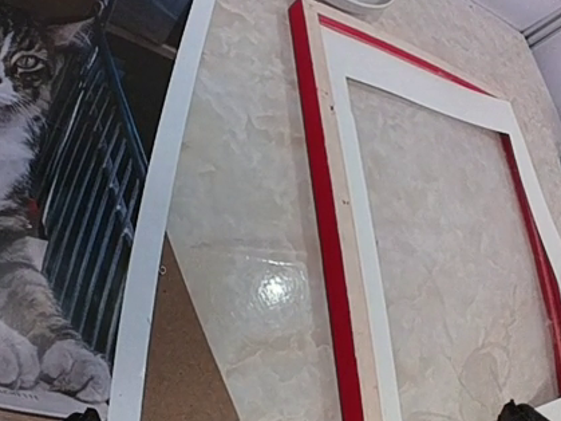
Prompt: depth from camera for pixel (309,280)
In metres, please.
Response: I'd estimate 0.303 metres.

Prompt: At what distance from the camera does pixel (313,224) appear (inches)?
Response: Its depth is about 12.7 inches.

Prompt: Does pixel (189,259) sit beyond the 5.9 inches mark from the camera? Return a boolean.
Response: True

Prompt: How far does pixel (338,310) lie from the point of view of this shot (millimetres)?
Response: 297 millimetres.

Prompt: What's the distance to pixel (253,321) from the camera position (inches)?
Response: About 10.7 inches.

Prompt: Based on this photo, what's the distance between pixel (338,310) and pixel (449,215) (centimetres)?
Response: Around 17.6 centimetres, point to point.

